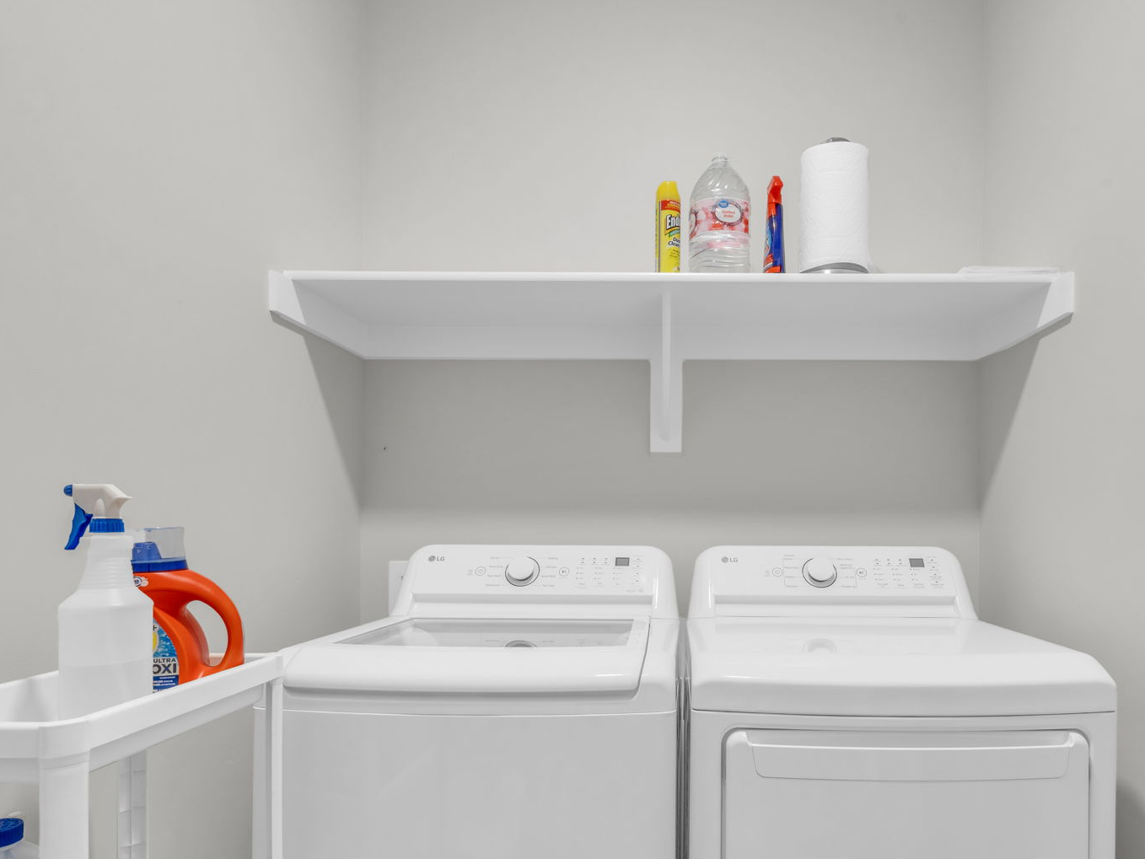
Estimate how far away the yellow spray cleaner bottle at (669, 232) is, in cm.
167.6
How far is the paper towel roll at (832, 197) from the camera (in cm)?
162.5
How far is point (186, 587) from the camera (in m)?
0.85
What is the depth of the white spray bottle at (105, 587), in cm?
75.9
